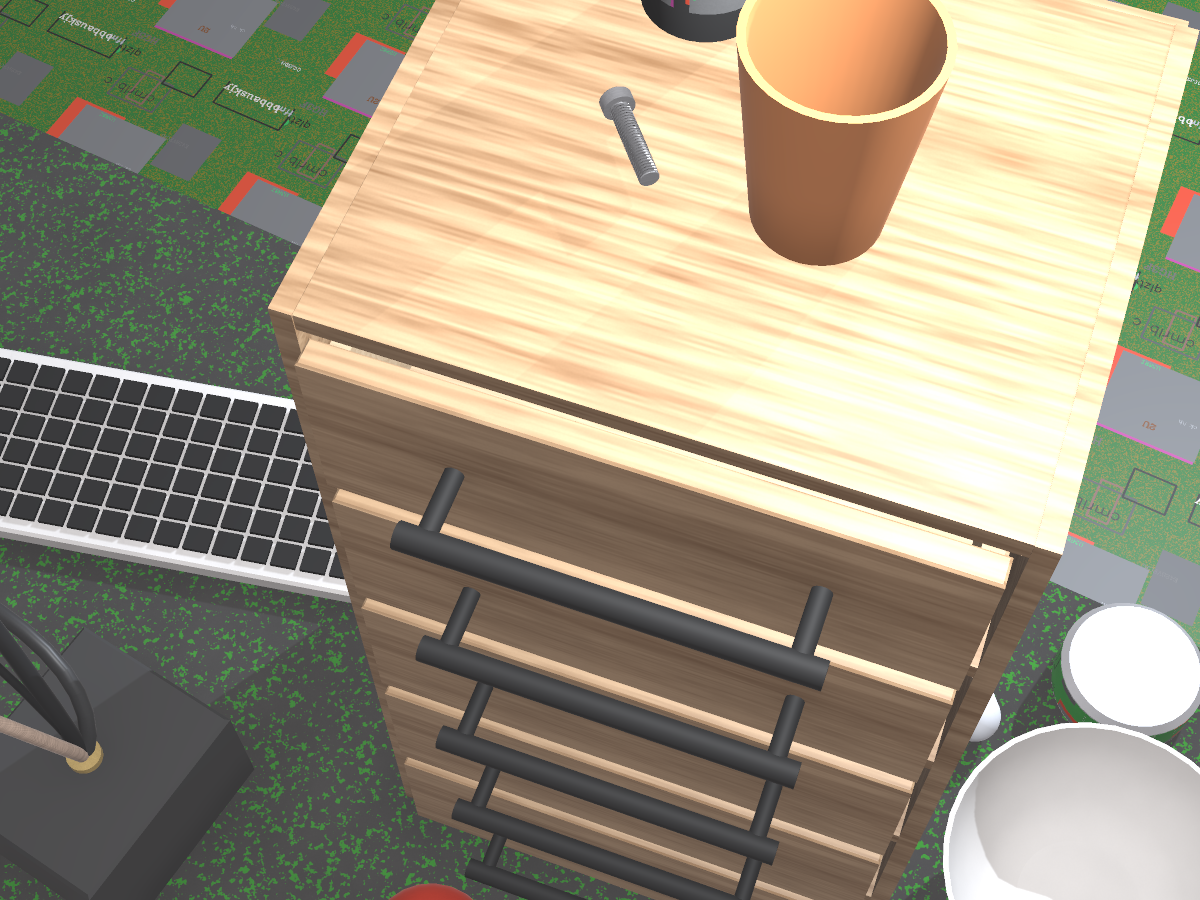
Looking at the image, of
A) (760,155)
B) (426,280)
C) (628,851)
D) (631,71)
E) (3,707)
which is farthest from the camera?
(3,707)

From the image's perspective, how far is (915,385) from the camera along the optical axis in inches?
23.85

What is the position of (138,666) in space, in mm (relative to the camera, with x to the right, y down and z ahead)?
(-260, 122, 1014)

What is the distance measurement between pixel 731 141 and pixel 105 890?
0.558m

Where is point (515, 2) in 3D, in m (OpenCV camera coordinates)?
(-0.032, -0.172, 0.691)

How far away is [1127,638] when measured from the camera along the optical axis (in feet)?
3.530

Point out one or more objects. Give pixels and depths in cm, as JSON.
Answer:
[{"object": "bolt", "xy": [629, 132], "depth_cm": 64.7}, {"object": "cup", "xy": [826, 159], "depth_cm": 56.8}]

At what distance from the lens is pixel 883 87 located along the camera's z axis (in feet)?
2.008

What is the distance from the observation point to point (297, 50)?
2.338m

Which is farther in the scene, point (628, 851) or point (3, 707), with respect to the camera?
point (3, 707)

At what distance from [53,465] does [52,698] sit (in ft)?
0.811

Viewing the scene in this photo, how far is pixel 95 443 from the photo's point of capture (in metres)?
1.166

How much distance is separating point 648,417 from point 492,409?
55 mm

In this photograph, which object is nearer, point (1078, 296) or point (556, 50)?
point (1078, 296)

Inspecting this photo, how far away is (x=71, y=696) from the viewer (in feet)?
3.173

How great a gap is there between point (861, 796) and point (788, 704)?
0.302ft

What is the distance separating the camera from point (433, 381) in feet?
2.032

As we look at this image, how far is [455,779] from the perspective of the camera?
967mm
